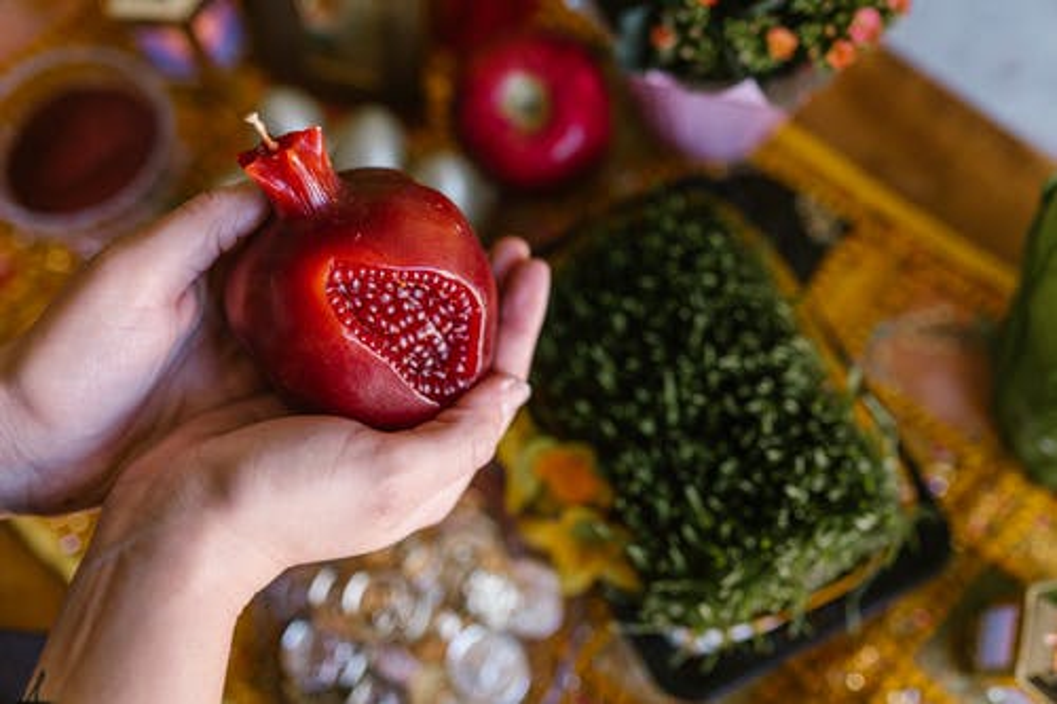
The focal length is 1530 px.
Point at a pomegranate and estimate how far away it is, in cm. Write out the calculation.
Position in the image: (360, 288)
Edges: (252, 151), (451, 402)
Apparent size = sqrt((451 - 252)^2 + (402 - 151)^2) = 320 px
Real size ≈ 11.4 cm
Distance from the camera = focal length * real size / apparent size = 1530 * 11.4 / 320 = 54.5 cm
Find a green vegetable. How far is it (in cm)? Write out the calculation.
Position in the image: (707, 415)
Edges: (605, 216), (804, 601)
Apparent size = sqrt((804 - 605)^2 + (601 - 216)^2) = 433 px
Real size ≈ 18.1 cm
Distance from the camera = focal length * real size / apparent size = 1530 * 18.1 / 433 = 64.0 cm
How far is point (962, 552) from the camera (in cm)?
69.0
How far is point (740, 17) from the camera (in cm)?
62.8
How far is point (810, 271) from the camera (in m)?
0.739
